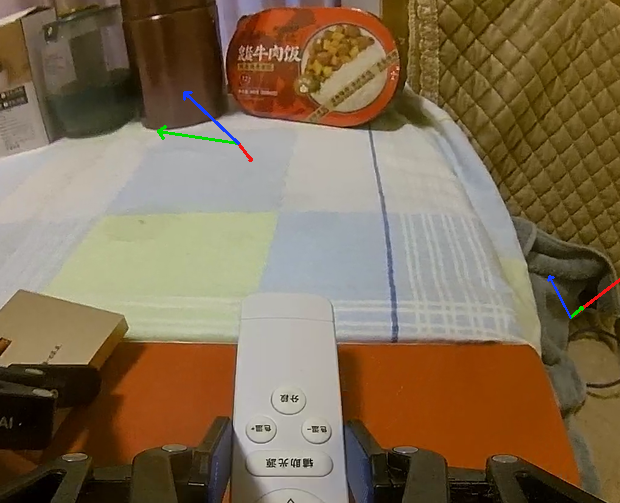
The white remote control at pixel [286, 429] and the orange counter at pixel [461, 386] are one hundred one millimetres apart.
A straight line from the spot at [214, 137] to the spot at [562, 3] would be four hundred sixty millimetres long.
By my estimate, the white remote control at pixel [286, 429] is one hundred twenty-nine millimetres from the camera.
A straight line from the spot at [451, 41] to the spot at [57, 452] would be five hundred forty-two millimetres long.
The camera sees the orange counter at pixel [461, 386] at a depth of one hundred ninety-four millimetres.
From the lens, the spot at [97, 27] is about four hundred fifty millimetres away.
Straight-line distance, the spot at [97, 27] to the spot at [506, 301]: five hundred eleven millimetres.
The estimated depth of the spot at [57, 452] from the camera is one hundred sixty-seven millimetres.
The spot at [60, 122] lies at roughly five hundred four millimetres from the camera.
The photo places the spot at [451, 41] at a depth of four hundred eighty-two millimetres.
